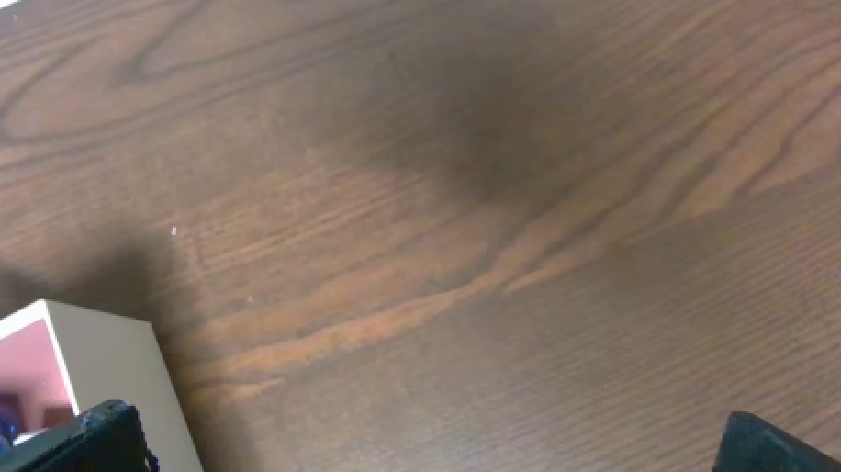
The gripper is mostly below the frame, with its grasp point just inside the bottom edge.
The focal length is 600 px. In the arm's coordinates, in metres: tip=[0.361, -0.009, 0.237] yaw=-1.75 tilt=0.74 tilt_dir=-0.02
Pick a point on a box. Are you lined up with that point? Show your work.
Box: at (67, 355)
Where the gripper would land if lowered vertically: (490, 434)
Error right in the picture ≈ -0.193 m
Error up in the picture ≈ 0.035 m
Picture right, in the arm's axes = (cos(yaw), sin(yaw)) = (cos(-1.75), sin(-1.75)) = (-0.178, -0.984)
Picture up, in the arm's axes = (-sin(yaw), cos(yaw)) = (0.984, -0.178)
Move = error right * picture right + error up * picture up = -0.193 * (-0.178, -0.984) + 0.035 * (0.984, -0.178) = (0.069, 0.184) m
Goal = tip + move = (0.361, -0.009) + (0.069, 0.184) = (0.430, 0.175) m
Length of the move = sqrt(0.069^2 + 0.184^2) = 0.197 m
Lined up (within 0.02 m)? 0.197 >= 0.02, so no
